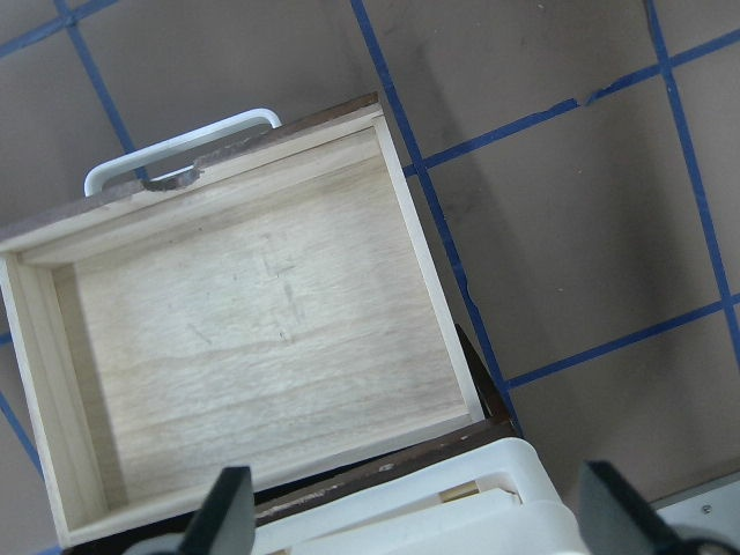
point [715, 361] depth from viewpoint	54.5 cm
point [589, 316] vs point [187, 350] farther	point [589, 316]
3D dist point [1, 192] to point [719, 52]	67.9 cm
